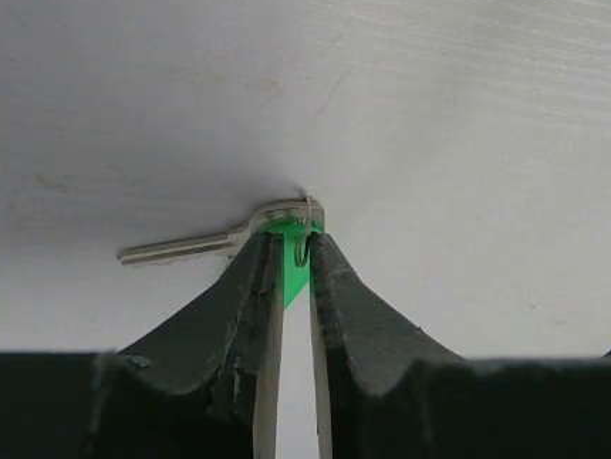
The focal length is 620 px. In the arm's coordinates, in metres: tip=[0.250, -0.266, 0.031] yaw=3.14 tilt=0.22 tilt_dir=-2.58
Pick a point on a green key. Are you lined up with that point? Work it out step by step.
Green key: at (181, 243)
Where the gripper would land: (289, 216)
Error right in the image ≈ -0.028 m
Error up in the image ≈ -0.004 m
Image right, in the arm's axes = (cos(yaw), sin(yaw)) = (cos(3.14), sin(3.14)) = (-1.000, 0.002)
Image up, in the arm's axes = (-sin(yaw), cos(yaw)) = (-0.002, -1.000)
Move = error right · image right + error up · image up = -0.028 · (-1.000, 0.002) + (-0.004) · (-0.002, -1.000) = (0.028, 0.004) m
New position = tip + move = (0.250, -0.266) + (0.028, 0.004) = (0.278, -0.262) m
Distance to move = √(0.028² + 0.004²) = 0.028 m
Lined up (within 0.02 m)? 0.028 ≥ 0.02, so no
